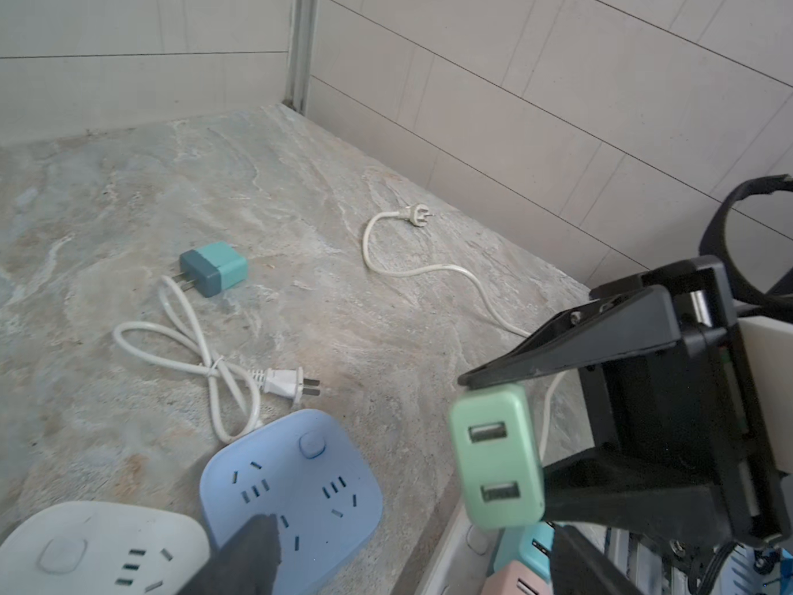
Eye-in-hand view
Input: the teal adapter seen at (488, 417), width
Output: ~2.6 centimeters.
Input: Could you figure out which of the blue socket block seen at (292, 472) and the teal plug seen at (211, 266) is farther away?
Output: The teal plug.
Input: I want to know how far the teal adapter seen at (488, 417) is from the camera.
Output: ~12.8 centimeters.
